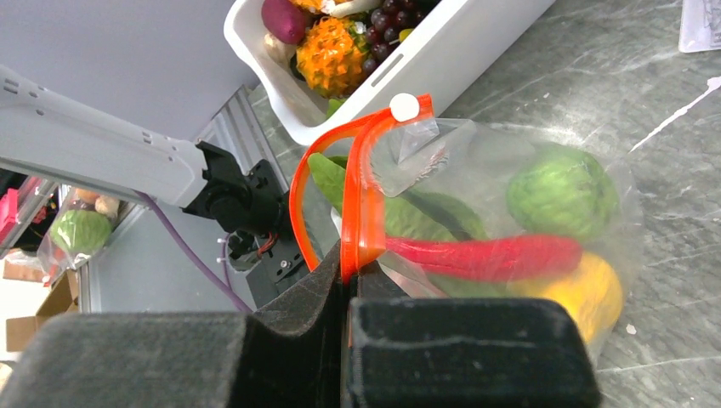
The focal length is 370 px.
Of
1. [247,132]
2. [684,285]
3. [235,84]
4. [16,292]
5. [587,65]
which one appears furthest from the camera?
[16,292]

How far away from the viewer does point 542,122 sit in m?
0.39

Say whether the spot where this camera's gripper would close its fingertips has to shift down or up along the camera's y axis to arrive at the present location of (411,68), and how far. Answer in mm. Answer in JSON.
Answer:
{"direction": "up", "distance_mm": 139}

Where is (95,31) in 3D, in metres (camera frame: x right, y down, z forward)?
(-0.395, -0.248, 0.530)

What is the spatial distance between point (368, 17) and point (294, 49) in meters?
0.12

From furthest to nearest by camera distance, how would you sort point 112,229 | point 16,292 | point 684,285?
point 16,292 > point 112,229 > point 684,285

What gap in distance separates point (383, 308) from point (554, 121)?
1.337ft

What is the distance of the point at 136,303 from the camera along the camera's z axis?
677 mm

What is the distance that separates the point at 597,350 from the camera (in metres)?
0.29

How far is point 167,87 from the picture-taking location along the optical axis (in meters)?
0.64

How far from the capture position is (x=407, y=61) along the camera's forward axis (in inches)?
12.39

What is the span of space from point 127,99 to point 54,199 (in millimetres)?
650

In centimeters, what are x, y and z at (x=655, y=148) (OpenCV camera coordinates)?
(25.9, -4.8, 32.8)

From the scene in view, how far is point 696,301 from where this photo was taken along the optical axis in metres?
0.28

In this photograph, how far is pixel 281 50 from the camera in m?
0.52

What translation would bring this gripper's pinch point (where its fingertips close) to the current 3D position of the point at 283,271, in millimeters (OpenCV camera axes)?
(-108, 75, 350)

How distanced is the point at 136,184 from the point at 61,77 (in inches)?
13.27

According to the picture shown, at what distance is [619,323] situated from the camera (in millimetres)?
304

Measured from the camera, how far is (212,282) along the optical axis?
560mm

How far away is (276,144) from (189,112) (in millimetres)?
221

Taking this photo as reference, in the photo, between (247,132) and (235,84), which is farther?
(235,84)

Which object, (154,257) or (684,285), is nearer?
(684,285)

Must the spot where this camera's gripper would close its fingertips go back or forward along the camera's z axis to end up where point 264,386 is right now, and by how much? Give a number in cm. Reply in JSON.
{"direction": "back", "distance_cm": 10.9}

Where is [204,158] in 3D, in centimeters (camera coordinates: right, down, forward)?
(-18.6, -5.0, 42.1)

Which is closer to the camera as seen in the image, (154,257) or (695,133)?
(695,133)

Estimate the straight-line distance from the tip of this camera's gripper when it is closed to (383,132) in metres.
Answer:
0.07

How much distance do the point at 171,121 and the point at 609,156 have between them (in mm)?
696
